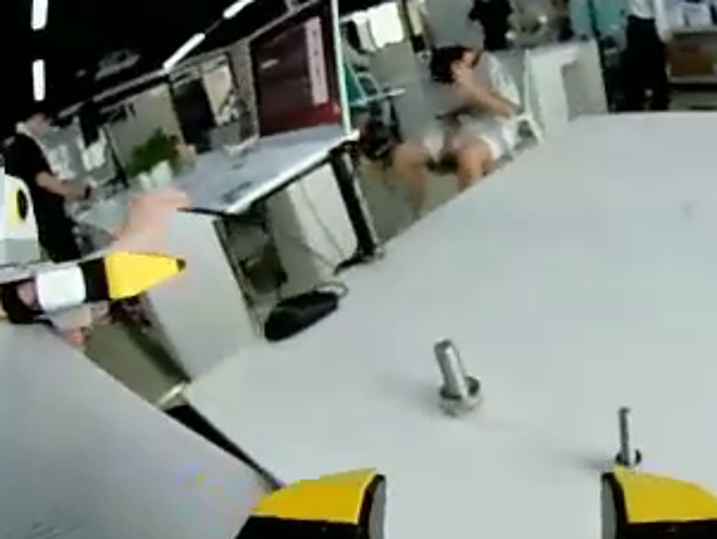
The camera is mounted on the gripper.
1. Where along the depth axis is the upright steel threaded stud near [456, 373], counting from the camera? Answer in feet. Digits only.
1.3
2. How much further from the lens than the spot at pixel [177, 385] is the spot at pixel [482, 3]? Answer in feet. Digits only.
7.8
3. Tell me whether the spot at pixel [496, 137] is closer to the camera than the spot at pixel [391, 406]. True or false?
false
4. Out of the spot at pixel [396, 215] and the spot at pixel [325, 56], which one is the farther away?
spot at pixel [396, 215]
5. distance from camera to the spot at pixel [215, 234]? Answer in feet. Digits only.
7.3
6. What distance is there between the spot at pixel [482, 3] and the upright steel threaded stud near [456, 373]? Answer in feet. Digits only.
17.5
